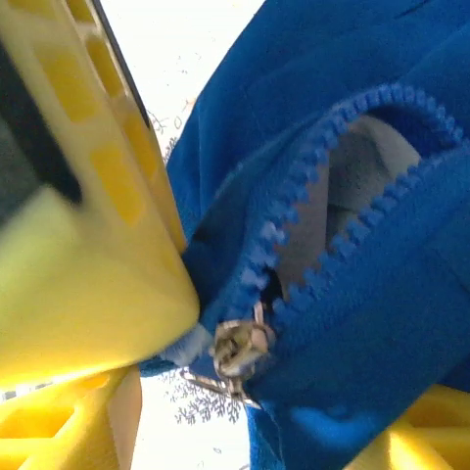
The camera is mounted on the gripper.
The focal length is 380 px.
(1) how much sideways and how much vertical for the gripper to target the metal zip slider at (x=240, y=346)
A) right by 0.0 cm and down by 3.1 cm
B) right by 0.0 cm and up by 3.1 cm
Solution: B
